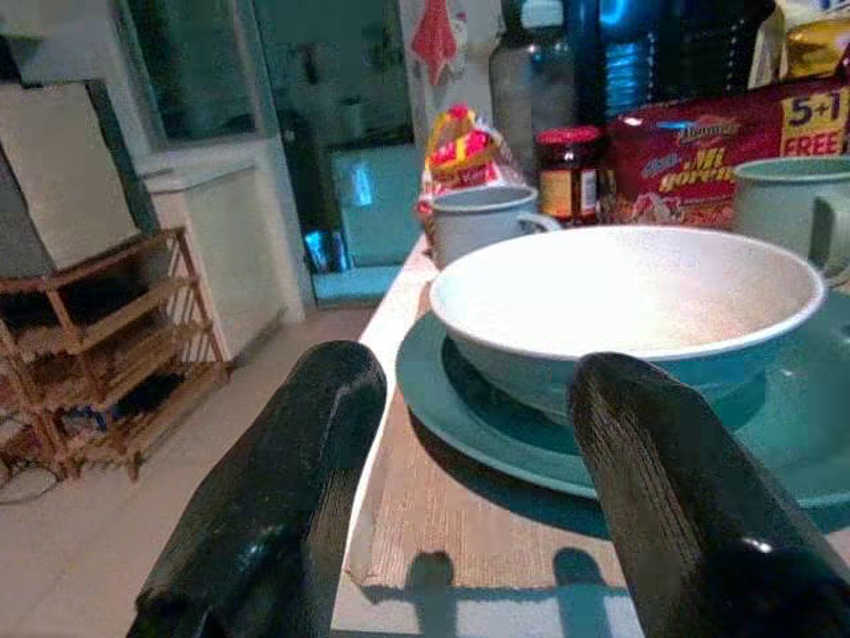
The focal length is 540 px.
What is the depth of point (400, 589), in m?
0.183
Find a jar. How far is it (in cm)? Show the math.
Pixel: (567, 152)
Edges: (539, 176), (596, 176)
Size in the image = 596 - 539 = 57 px
True size ≈ 5.4 cm
Depth = focal length × true size / size in the image = 540 × 5.4 / 57 = 51.2 cm
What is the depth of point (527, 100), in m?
0.545
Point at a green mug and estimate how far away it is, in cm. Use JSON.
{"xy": [792, 200], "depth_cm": 34.1}
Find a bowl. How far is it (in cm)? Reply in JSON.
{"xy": [707, 305], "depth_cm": 25.6}
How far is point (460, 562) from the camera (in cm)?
18.7
